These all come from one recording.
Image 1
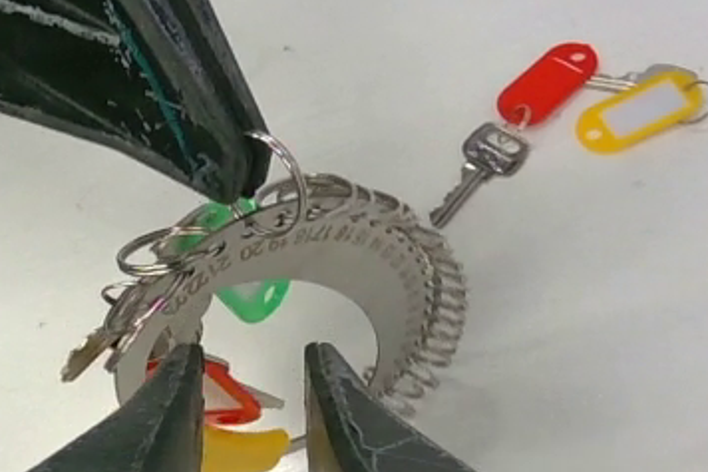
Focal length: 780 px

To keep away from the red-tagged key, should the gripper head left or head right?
left
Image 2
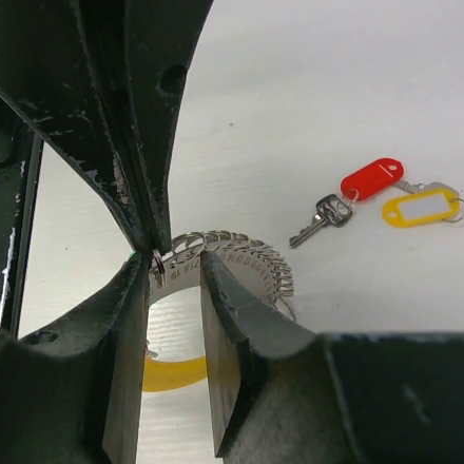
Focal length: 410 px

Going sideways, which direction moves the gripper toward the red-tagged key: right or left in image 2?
right
